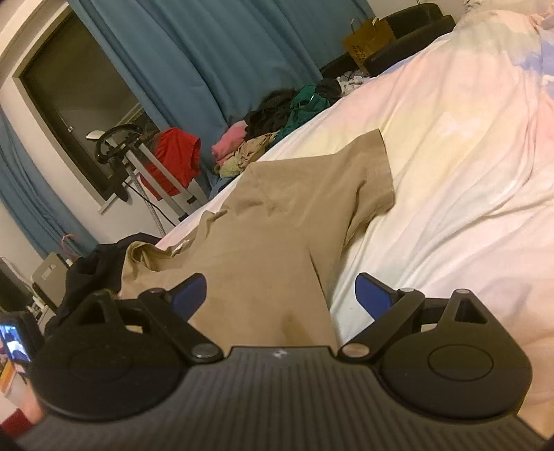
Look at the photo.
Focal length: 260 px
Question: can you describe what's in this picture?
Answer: a tan shirt is spread out on a bed with a pale cover, with a black gripper in front of it and a pile of clothes, blue curtains and a window behind.

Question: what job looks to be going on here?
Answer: probably folding laundry

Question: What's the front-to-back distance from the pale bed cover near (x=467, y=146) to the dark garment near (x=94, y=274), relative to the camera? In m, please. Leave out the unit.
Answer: 0.29

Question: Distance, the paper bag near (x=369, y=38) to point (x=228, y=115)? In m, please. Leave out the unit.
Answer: 0.97

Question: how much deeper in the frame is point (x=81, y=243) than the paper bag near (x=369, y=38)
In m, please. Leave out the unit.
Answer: 0.57

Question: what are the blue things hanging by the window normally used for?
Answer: they're curtains, used to block light and give privacy.

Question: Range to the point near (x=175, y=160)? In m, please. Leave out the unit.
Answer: 1.23

